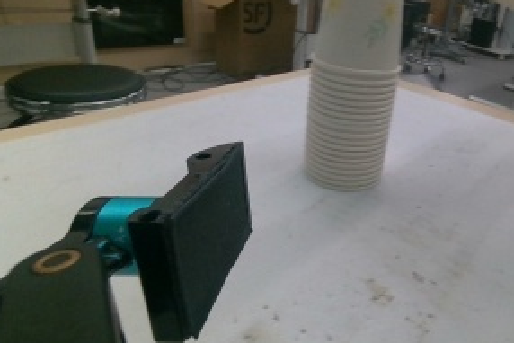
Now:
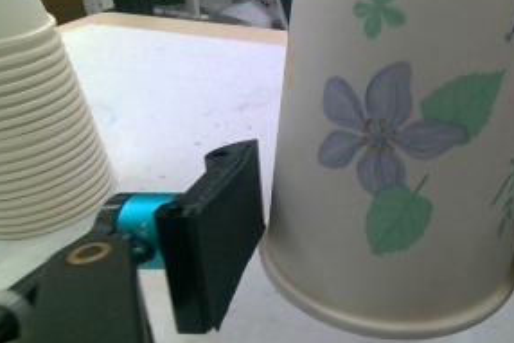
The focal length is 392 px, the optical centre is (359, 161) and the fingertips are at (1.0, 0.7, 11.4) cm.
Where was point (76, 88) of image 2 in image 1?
[389, 112]
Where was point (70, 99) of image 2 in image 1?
[385, 116]
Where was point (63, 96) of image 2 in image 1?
[381, 113]
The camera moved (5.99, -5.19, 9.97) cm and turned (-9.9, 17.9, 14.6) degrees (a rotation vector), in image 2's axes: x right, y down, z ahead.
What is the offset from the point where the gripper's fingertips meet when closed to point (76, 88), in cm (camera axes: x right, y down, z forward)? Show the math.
Same point in image 1: (389, 112)
Lens distortion: small
Without the rotation = (389, 112) rotated by (9.9, -17.9, -14.6) degrees = (241, 48)
Disparity in x = 241 - 76 = 165 px
Pixels from centre = 241 - 359 = -118 px
Depth = (focal length × move right - pixels from centre × move ahead) / disparity = (392 × 5.99 - (-118) × 9.97) / 165 = (2348.08 - (-1176.46)) / 165 = 3524.54 / 165 = 21.4 cm
Right of the camera ≈ -15.7 cm
Down from the camera ≈ -4.0 cm
Offset = (right, down, depth) - fingertips = (-15.7, -4.0, 21.4) - (1.0, 0.7, 11.4) = (-16.7, -4.7, 10.0) cm
Is that point where the fingertips would close? no
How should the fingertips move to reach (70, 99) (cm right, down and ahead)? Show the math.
Same point in image 1: (385, 116)
Lens distortion: small
Without the rotation = (385, 116) rotated by (9.9, -17.9, -14.6) degrees = (238, 53)
Disparity in x = 238 - 70 = 168 px
Pixels from centre = 238 - 359 = -121 px
Depth = (focal length × move right - pixels from centre × move ahead) / disparity = (392 × 5.99 - (-121) × 9.97) / 168 = (2348.08 - (-1206.37)) / 168 = 3554.45 / 168 = 21.2 cm
Right of the camera ≈ -15.8 cm
Down from the camera ≈ -3.4 cm
Offset = (right, down, depth) - fingertips = (-15.8, -3.4, 21.2) - (1.0, 0.7, 11.4) = (-16.8, -4.1, 9.8) cm
Is that point where the fingertips would close? no
